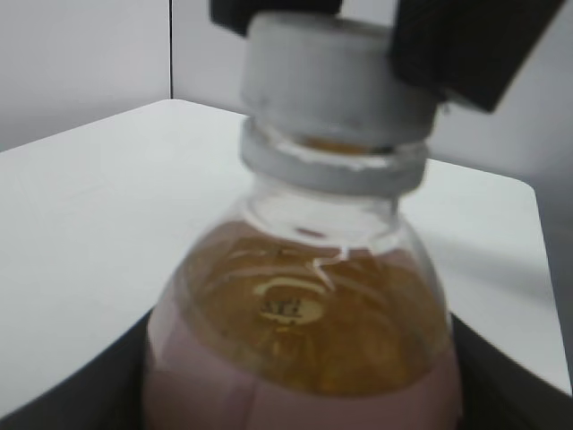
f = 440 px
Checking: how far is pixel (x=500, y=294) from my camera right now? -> 366 mm
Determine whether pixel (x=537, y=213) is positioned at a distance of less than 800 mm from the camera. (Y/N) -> Y
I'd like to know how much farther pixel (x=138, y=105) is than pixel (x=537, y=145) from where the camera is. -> 165 mm
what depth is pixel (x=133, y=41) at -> 689 mm
